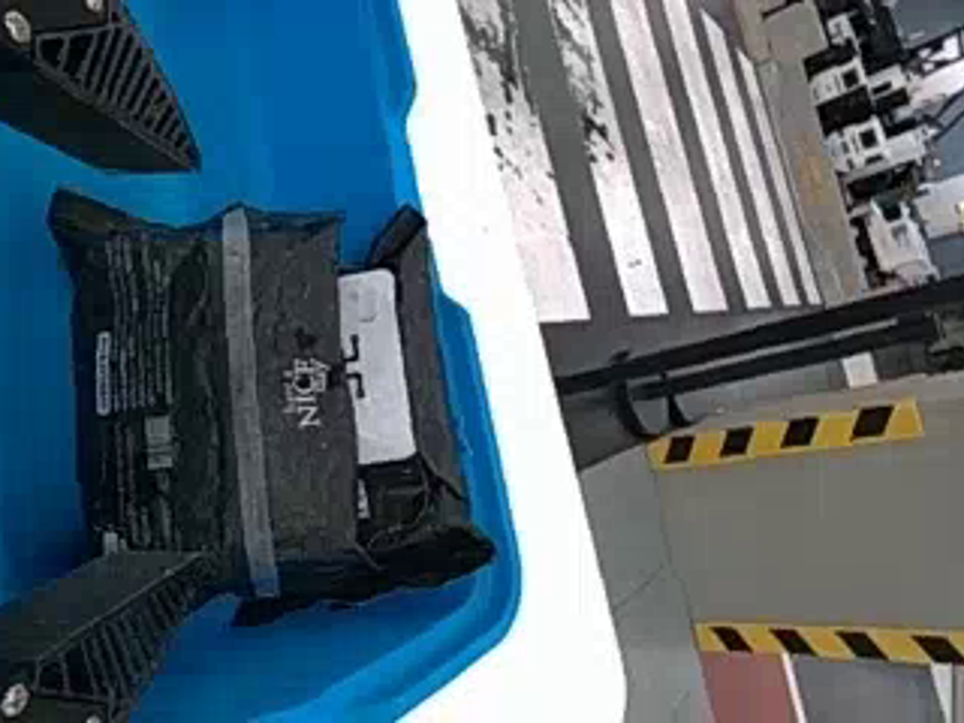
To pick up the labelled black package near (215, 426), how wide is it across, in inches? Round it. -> 3 in.
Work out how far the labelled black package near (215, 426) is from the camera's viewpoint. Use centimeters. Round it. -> 19 cm.
